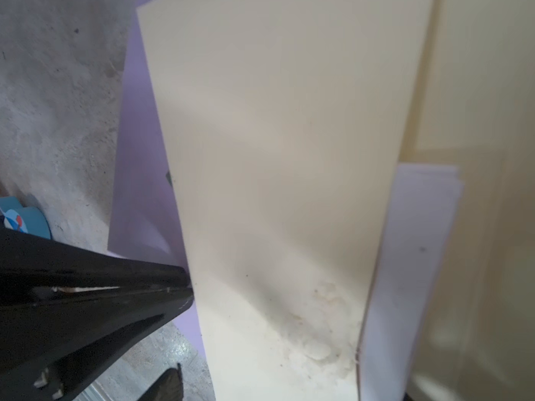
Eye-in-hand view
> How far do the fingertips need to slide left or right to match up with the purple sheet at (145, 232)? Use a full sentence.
The sideways correction needed to align the end effector with the purple sheet at (145, 232) is 6.7 cm left.
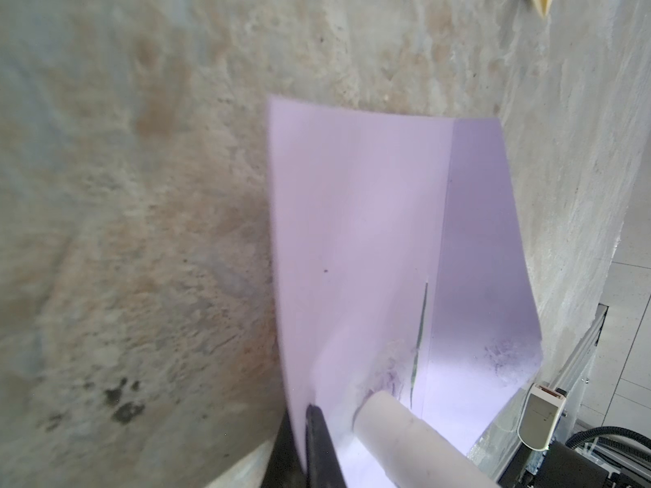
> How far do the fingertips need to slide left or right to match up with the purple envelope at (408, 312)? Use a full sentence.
The sideways correction needed to align the end effector with the purple envelope at (408, 312) is 5.1 cm right.
